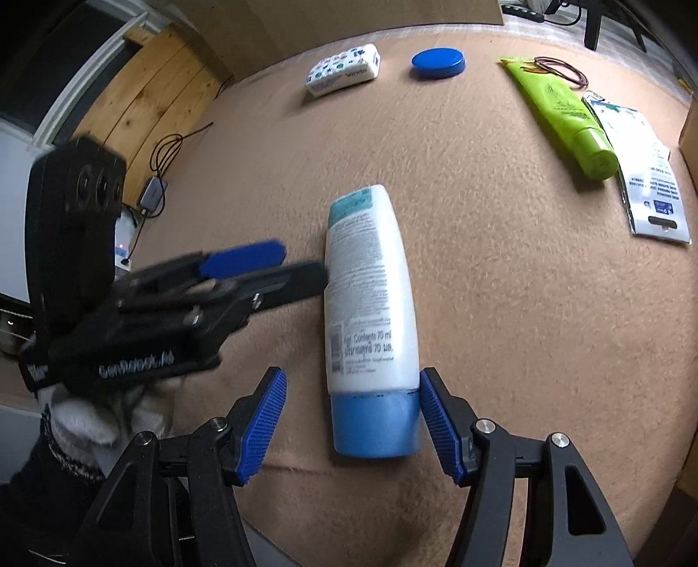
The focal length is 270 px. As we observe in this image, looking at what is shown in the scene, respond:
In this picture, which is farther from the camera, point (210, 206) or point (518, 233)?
point (210, 206)

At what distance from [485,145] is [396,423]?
0.552 feet

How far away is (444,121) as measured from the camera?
152 millimetres

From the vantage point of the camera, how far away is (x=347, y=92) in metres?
0.209

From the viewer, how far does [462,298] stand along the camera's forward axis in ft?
0.411

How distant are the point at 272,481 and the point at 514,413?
0.155 m

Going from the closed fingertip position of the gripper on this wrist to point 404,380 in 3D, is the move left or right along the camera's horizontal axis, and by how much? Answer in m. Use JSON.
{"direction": "right", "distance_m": 0.022}

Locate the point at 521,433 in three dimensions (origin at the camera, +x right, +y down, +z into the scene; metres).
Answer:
(0.079, 0.061, 0.096)

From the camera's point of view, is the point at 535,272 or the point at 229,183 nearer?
the point at 535,272

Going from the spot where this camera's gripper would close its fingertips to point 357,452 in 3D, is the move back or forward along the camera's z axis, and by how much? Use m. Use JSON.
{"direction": "back", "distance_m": 0.021}

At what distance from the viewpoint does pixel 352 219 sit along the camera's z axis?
5.46 inches

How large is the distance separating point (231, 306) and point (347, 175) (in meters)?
0.130

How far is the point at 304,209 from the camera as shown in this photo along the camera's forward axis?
19.0cm

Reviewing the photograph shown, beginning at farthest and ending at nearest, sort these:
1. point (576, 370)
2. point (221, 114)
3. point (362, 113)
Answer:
1. point (221, 114)
2. point (362, 113)
3. point (576, 370)

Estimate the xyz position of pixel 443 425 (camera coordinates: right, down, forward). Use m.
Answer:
(0.031, 0.040, 0.078)

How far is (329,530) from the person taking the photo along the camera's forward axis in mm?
123

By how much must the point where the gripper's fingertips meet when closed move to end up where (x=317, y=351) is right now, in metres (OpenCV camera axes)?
(-0.021, -0.007, 0.027)

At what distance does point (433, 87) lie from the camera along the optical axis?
0.164 meters

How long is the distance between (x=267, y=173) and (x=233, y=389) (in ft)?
0.630

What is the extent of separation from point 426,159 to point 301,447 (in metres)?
0.197

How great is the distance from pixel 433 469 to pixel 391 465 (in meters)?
0.022

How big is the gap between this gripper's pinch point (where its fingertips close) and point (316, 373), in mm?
32

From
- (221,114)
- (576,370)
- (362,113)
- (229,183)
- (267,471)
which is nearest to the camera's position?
(576,370)

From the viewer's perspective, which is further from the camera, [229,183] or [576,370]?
[229,183]

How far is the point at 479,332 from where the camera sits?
11.8cm

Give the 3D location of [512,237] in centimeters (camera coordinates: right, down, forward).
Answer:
(8.4, -3.3, 11.8)

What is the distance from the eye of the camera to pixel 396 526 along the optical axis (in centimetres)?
10.8
